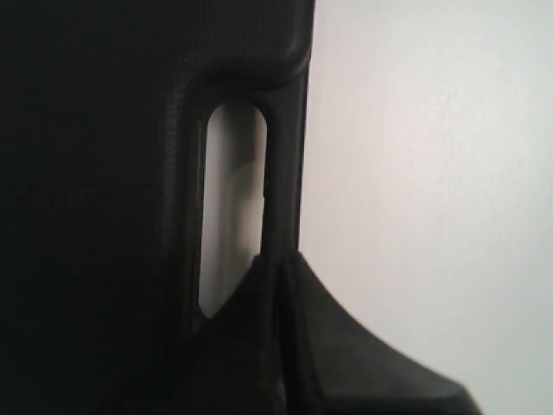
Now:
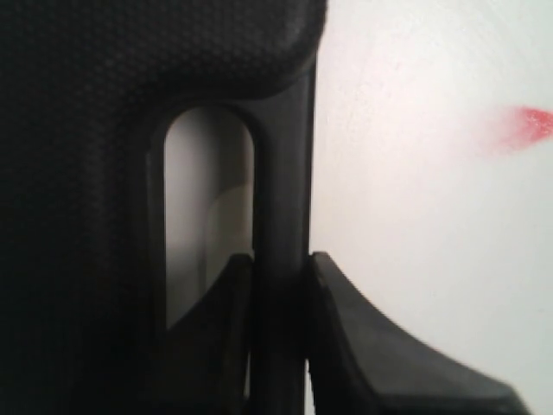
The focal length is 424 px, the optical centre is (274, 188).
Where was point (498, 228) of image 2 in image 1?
out of view
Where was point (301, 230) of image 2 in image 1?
moved
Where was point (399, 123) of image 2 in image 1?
out of view
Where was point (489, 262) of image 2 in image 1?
out of view
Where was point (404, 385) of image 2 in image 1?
on the gripper
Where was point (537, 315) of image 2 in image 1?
out of view
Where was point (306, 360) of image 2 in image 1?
on the gripper
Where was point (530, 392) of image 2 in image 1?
out of view
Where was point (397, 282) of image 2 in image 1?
out of view
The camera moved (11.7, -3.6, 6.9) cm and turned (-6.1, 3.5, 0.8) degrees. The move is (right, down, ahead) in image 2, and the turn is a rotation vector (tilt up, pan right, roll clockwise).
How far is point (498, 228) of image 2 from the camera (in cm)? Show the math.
Same point in image 1: out of view, so can't triangulate
Depth by eye ~ 14.9 cm
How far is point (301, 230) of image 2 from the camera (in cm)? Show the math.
Same point in image 1: it moved, so can't triangulate
Depth by eye ~ 10.2 cm
